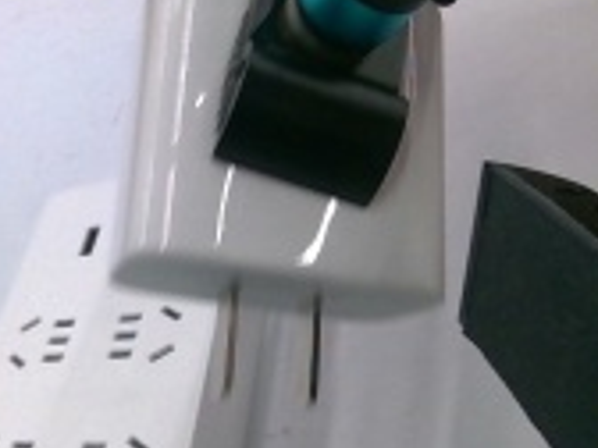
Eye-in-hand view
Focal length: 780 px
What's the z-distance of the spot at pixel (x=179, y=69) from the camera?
Around 0.111 m
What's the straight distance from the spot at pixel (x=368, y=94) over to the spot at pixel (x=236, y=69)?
Around 0.018 m
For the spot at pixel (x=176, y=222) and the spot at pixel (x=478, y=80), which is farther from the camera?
The spot at pixel (x=478, y=80)
